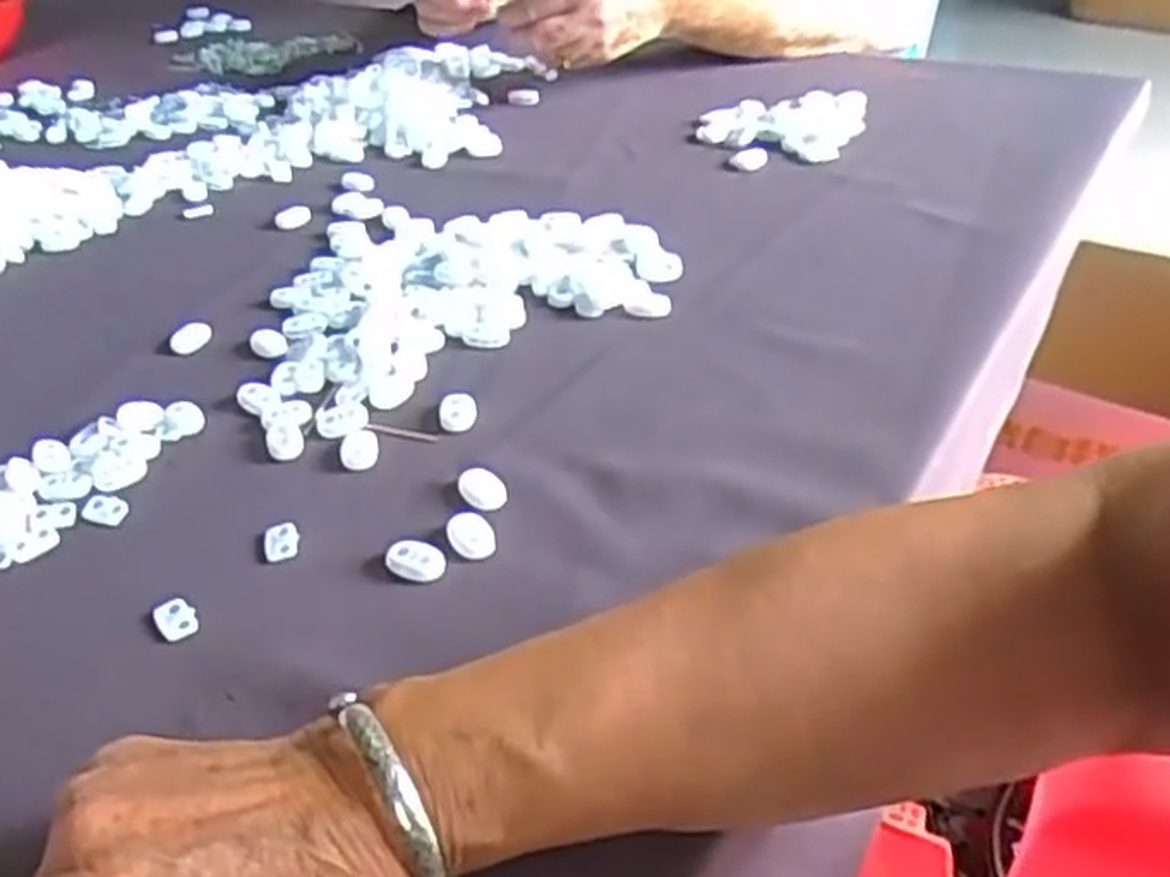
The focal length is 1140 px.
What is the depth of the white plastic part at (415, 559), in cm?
42.2
